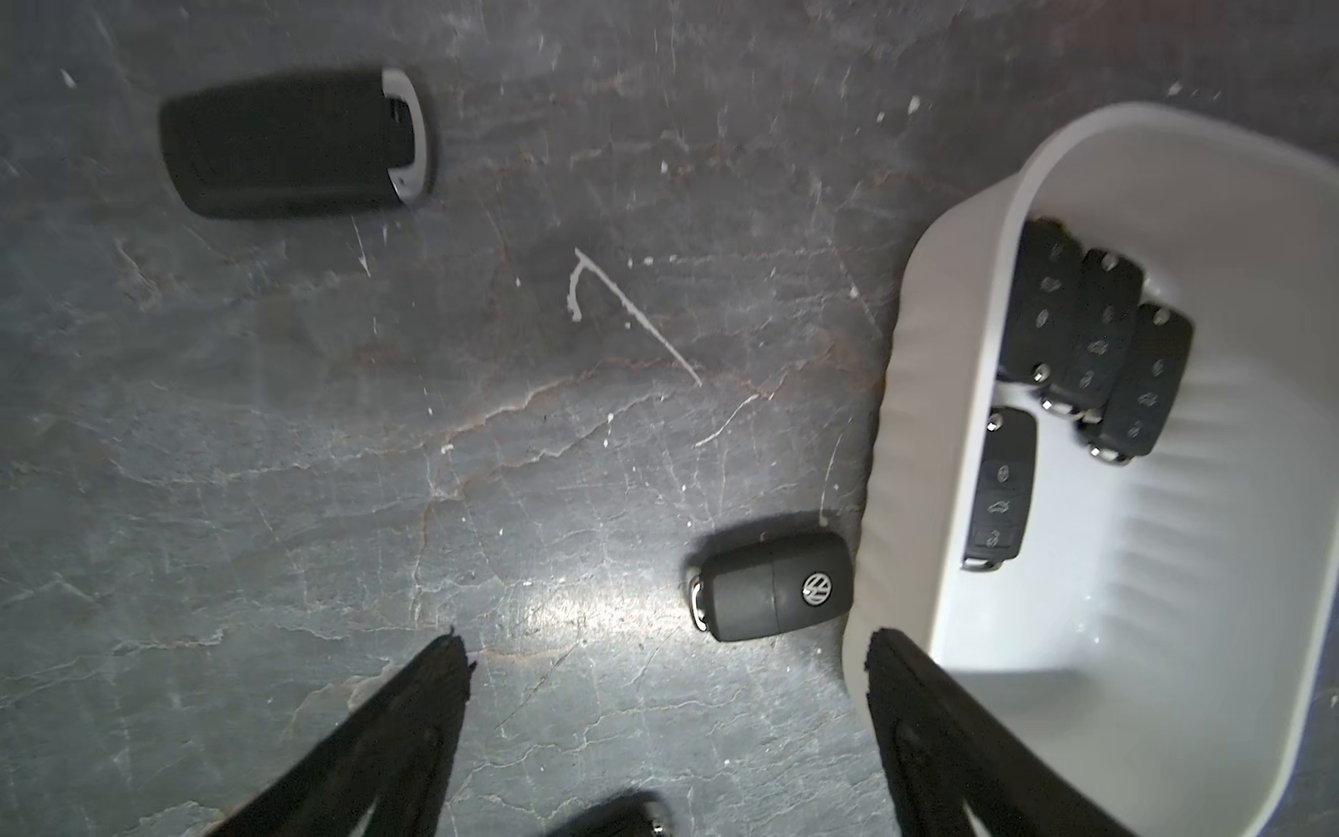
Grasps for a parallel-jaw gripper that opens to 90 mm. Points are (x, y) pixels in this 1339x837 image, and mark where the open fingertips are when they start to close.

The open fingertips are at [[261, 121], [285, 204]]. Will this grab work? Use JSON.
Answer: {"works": false, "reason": "too_narrow"}

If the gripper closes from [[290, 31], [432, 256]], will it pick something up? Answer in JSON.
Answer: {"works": true}

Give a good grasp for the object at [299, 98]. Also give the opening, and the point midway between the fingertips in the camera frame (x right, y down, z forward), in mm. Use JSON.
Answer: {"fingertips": [[290, 56], [339, 254]], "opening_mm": 62, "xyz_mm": [-122, -78, 161]}

